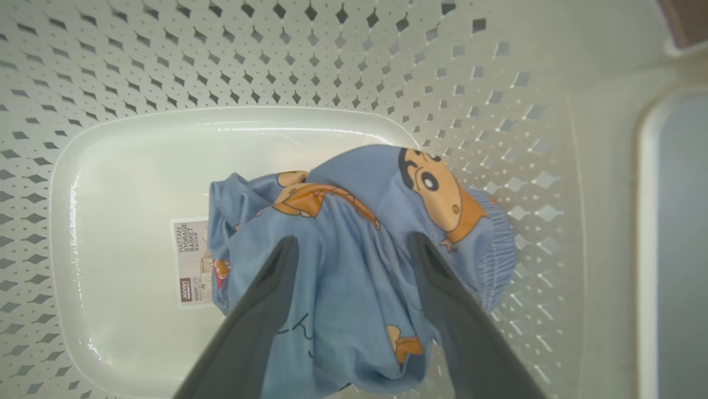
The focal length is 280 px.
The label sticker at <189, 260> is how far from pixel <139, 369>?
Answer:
Somewhere around 7.4 cm.
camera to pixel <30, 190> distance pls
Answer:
Around 14.5 cm.
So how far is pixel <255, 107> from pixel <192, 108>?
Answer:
About 3.8 cm.
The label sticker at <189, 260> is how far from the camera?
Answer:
About 17.2 cm from the camera.
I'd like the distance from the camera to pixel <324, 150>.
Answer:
Close to 19.7 cm.
